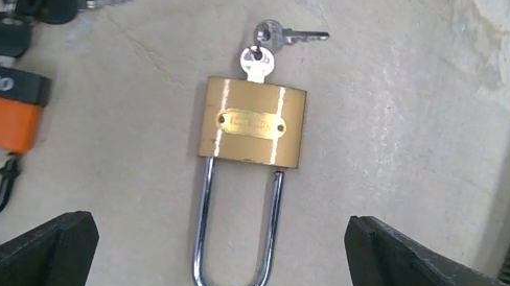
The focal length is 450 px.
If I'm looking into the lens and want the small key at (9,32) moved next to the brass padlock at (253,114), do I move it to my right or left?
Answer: left
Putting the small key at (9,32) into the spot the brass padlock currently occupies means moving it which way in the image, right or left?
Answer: right
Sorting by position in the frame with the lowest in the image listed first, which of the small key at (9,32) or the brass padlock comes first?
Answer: the brass padlock
